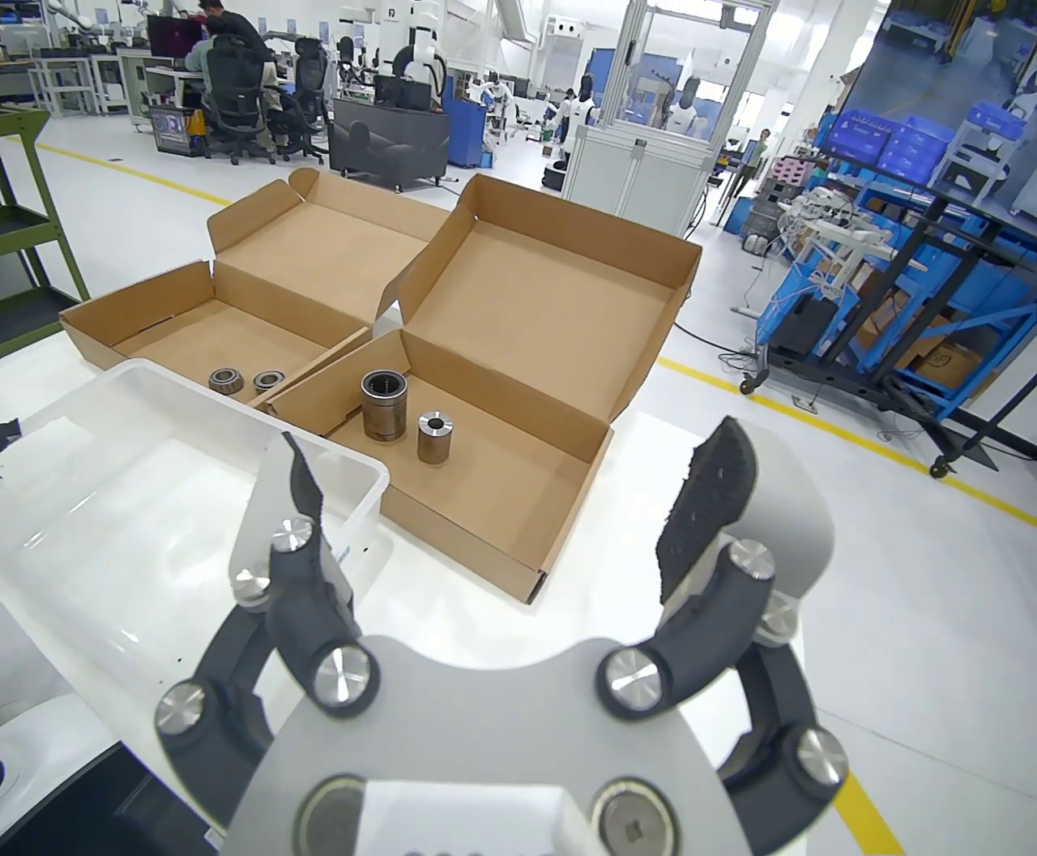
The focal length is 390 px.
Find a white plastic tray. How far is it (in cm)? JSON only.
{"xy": [127, 482], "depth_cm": 37.2}
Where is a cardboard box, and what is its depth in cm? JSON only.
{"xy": [541, 307], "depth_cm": 50.4}
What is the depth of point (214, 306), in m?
0.597
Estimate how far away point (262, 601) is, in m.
0.076
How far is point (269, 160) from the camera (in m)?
3.353
